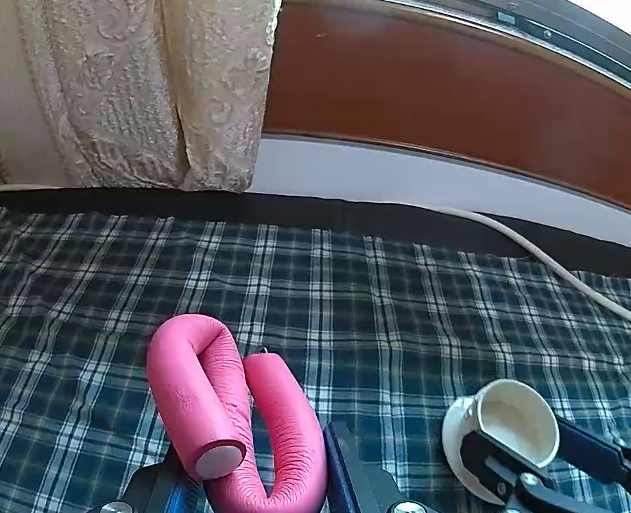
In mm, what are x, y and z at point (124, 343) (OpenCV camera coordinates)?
(-101, 45, 205)

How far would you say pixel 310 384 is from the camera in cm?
20.3

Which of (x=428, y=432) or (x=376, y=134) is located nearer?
(x=428, y=432)

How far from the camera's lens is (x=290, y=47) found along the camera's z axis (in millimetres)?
270

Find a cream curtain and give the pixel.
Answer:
(53, 28)

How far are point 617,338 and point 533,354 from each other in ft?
0.35

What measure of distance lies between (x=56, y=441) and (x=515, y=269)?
0.33 meters

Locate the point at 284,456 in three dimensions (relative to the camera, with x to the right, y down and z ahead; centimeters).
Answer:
(-0.7, 5.0, 9.8)

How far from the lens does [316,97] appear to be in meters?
0.29

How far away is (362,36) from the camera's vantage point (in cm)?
26.4

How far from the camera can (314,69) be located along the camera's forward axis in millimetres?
281

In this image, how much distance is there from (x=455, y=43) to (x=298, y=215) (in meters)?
0.18

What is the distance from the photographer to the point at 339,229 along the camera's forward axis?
311 mm

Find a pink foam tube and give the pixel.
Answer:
(239, 406)

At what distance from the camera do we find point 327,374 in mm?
208

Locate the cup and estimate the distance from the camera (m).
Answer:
(513, 419), 0.182 m

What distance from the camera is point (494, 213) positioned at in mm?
357

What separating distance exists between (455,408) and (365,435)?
5.1cm

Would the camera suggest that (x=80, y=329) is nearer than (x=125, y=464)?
No

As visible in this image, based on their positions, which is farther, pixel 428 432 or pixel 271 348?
pixel 271 348
